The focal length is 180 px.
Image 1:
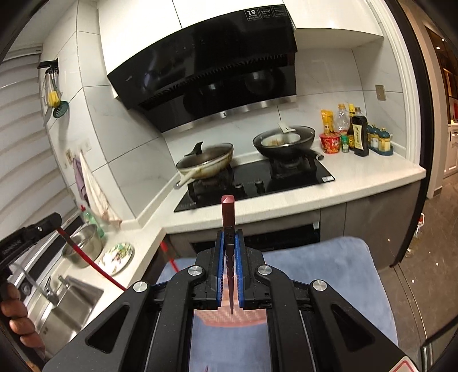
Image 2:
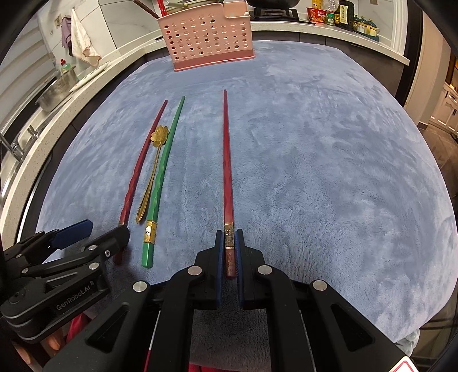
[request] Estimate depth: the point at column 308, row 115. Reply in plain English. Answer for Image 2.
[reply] The point at column 308, row 115 is at a depth of 18.1 cm.
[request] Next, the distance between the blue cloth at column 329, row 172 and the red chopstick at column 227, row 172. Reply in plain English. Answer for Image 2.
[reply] Measured point to point, the blue cloth at column 329, row 172 and the red chopstick at column 227, row 172 are 9.2 cm apart.
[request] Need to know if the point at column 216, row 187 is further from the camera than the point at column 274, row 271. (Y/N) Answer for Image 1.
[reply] Y.
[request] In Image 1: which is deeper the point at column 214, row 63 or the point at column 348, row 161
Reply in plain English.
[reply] Given the point at column 214, row 63 and the point at column 348, row 161, the farther one from the lens is the point at column 348, row 161.
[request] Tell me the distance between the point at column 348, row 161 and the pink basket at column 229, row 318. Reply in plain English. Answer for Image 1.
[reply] The pink basket at column 229, row 318 lies at a distance from the point at column 348, row 161 of about 88.2 cm.
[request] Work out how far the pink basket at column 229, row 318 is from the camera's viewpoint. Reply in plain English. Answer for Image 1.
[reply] The distance between the lens and the pink basket at column 229, row 318 is 31.7 cm.
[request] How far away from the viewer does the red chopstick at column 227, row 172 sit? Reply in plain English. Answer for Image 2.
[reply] The estimated depth of the red chopstick at column 227, row 172 from the camera is 15.5 cm.
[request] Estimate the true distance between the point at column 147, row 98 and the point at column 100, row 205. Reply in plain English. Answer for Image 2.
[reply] As the crow flies, the point at column 147, row 98 to the point at column 100, row 205 is 21.6 cm.
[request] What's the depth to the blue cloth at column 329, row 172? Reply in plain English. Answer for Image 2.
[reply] The blue cloth at column 329, row 172 has a depth from the camera of 14.0 cm.
